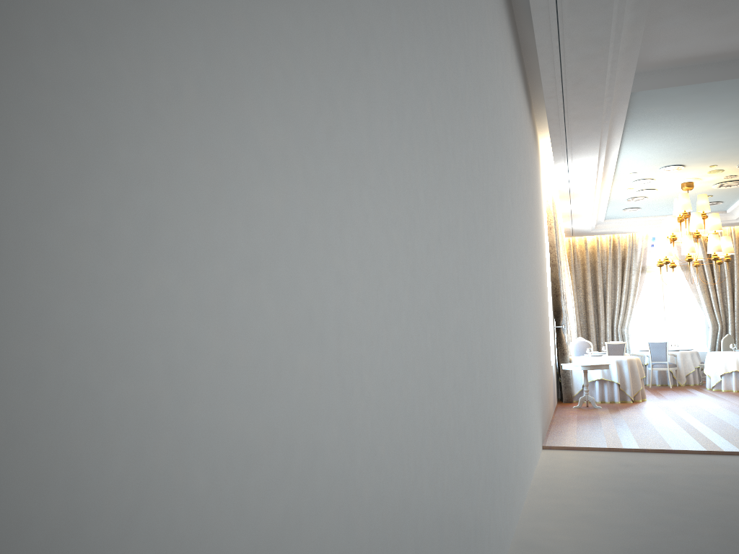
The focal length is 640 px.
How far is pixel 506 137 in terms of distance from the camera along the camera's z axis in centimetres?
512

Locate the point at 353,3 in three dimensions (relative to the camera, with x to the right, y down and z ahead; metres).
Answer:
(-0.04, -0.65, 1.53)

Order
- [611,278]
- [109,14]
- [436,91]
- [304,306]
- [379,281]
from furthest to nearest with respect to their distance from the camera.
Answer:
[611,278] > [436,91] > [379,281] > [304,306] > [109,14]

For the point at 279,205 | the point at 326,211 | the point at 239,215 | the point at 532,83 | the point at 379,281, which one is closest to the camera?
the point at 239,215

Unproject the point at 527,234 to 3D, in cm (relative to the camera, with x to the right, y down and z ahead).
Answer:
(170, -46, 686)

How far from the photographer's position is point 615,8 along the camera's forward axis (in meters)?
5.63

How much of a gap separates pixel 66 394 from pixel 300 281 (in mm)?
572

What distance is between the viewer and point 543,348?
8.52 m

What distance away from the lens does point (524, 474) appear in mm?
5066

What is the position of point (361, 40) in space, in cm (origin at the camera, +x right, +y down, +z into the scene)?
(-2, -58, 157)

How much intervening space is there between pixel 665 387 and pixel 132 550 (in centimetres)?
1627

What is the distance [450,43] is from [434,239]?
105cm

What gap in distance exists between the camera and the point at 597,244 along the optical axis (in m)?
18.0

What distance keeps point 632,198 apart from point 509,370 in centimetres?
1139

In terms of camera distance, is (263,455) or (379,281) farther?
(379,281)

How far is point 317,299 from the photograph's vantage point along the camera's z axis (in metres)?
1.23

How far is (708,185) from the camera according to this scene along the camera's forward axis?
13.3 m

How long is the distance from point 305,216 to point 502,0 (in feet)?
16.1

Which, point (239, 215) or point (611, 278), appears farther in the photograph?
point (611, 278)

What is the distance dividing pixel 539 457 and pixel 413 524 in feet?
17.7

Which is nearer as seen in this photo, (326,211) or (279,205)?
(279,205)

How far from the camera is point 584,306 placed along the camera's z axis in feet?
59.5

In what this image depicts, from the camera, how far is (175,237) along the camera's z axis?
80 centimetres
